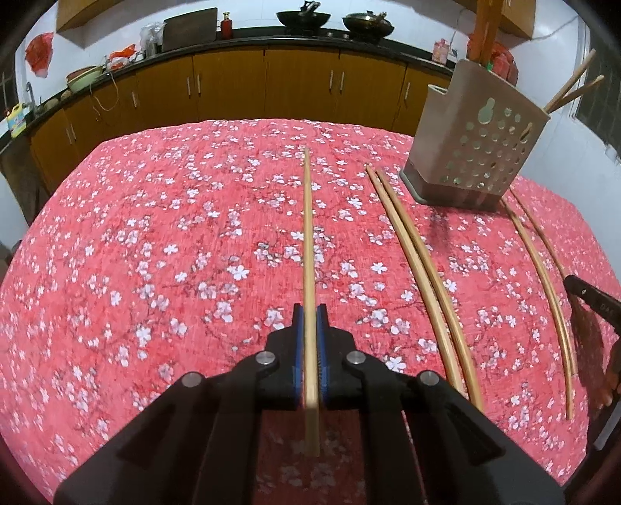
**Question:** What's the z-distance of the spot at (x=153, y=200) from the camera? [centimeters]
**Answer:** approximately 18.2 cm

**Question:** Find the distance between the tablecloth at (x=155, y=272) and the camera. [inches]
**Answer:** approximately 5.4 in

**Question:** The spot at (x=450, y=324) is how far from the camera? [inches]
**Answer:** approximately 5.1 in

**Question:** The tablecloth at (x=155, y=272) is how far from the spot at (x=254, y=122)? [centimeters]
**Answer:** approximately 25.1 cm

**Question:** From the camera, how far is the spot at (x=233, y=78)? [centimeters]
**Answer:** approximately 94.7 cm

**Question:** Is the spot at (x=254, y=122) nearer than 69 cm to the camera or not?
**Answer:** yes

